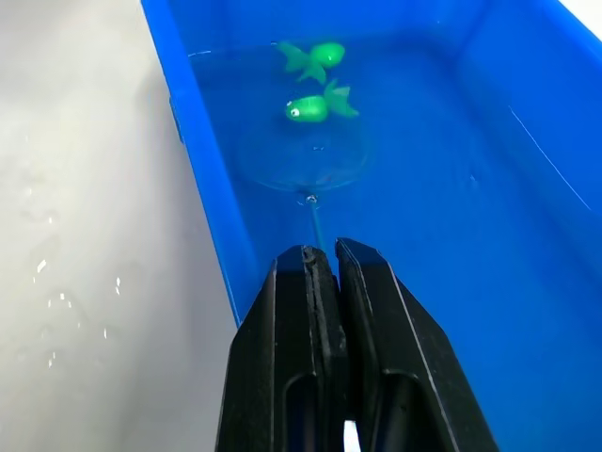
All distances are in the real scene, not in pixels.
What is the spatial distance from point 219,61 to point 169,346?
159 mm

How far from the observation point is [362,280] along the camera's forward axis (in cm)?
7.0

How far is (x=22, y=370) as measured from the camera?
15.0cm

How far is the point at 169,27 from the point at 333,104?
93mm

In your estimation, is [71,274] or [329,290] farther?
[71,274]

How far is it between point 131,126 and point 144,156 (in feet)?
0.080

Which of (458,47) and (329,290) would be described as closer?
(329,290)

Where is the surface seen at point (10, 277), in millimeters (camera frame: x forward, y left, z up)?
(168, 135, -25)

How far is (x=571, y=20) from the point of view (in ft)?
0.597

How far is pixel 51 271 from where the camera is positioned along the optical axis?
170 mm

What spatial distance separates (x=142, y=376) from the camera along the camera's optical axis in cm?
15.2

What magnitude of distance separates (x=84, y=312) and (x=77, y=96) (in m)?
0.136

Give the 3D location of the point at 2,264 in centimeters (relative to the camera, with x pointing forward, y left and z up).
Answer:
(17.1, 14.1, -1.9)

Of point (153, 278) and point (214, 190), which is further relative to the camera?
point (153, 278)

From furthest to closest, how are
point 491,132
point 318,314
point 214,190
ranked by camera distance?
point 491,132 → point 214,190 → point 318,314

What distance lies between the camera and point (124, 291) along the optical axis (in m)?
0.168

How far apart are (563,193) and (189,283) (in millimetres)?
200

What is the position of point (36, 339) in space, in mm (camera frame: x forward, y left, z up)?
(156, 114, -50)

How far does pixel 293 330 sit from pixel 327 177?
129mm

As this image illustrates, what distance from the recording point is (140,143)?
8.11 inches

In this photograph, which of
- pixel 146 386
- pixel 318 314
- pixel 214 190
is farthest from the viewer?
pixel 146 386

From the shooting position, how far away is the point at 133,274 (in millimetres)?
172

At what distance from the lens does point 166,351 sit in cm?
15.7
